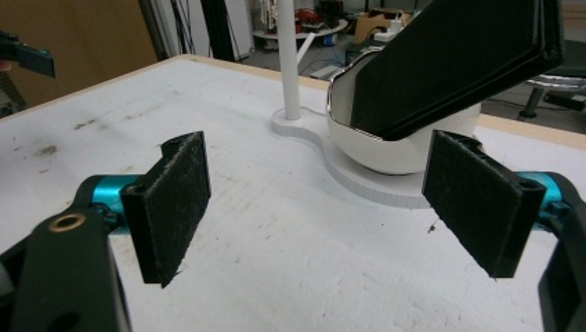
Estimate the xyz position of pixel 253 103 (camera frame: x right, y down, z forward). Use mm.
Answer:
(-62, -99, 476)

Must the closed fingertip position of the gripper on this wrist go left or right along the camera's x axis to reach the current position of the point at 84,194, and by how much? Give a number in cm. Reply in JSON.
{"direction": "left", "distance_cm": 6.3}

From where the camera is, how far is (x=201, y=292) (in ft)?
0.727

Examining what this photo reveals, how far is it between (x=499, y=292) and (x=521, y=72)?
0.148 metres

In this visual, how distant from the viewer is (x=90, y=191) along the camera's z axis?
0.078 metres

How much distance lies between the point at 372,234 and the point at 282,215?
81mm

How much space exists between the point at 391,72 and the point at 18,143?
0.514 m

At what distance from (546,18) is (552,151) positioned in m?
0.248

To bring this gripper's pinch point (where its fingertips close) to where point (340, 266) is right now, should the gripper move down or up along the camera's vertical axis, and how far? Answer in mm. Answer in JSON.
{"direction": "down", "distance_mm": 71}

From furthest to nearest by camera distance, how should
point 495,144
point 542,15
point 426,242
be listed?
point 495,144 > point 426,242 > point 542,15

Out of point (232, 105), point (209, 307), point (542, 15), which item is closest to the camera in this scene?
point (542, 15)

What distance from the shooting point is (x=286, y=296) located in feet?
0.701

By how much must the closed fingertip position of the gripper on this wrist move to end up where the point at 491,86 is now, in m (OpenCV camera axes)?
(0.098, -0.049, 0.048)

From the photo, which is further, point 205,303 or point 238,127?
point 238,127

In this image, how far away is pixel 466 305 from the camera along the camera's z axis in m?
0.199

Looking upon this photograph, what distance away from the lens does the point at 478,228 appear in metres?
0.085

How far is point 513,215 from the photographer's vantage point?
0.237 feet

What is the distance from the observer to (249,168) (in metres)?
0.339

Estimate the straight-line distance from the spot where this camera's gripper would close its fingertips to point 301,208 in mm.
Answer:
174

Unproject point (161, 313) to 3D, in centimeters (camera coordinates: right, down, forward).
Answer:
(-9.3, 10.5, 21.1)

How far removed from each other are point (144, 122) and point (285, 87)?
0.232 metres

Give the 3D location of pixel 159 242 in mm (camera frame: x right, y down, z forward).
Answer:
(-32, 19, 72)

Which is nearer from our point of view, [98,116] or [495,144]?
[495,144]

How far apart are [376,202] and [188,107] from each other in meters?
0.342

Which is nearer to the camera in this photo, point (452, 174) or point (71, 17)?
point (452, 174)

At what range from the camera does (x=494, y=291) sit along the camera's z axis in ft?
0.673

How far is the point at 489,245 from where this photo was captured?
0.265ft
